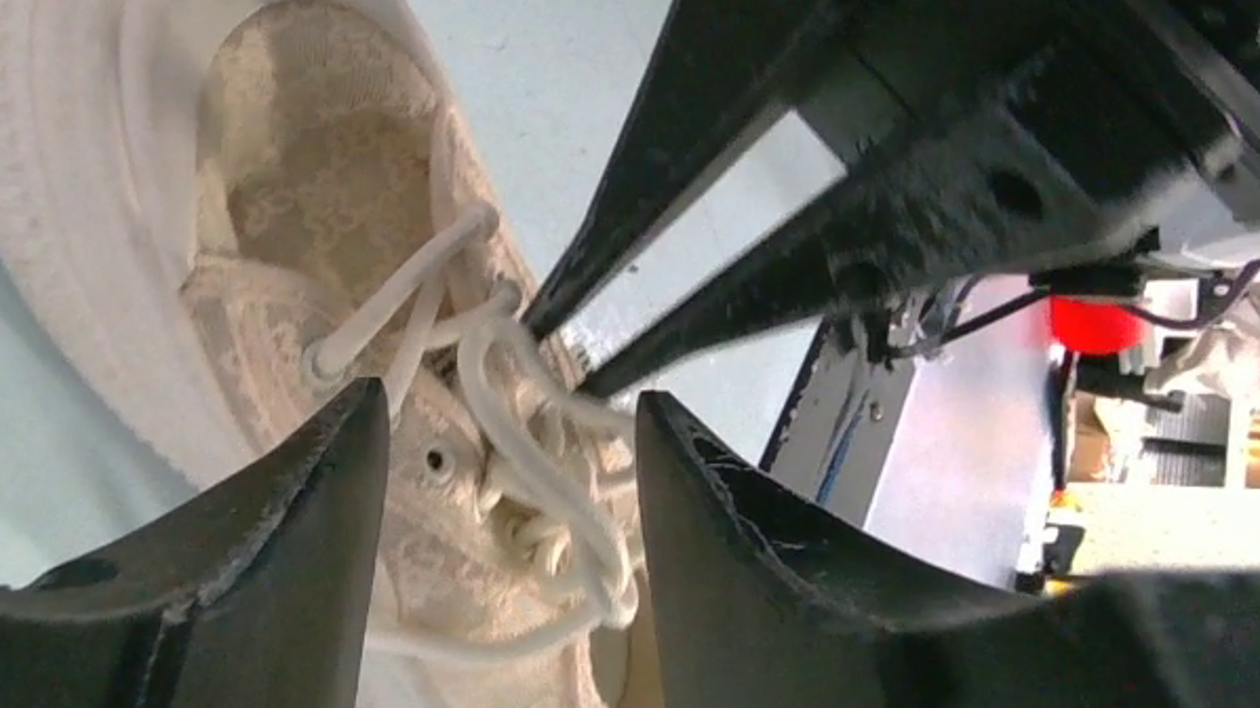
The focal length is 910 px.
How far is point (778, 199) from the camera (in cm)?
43.4
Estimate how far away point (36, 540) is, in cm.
18.0
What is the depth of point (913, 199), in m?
0.12
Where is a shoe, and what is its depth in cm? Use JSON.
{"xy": [234, 199], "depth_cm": 17.3}
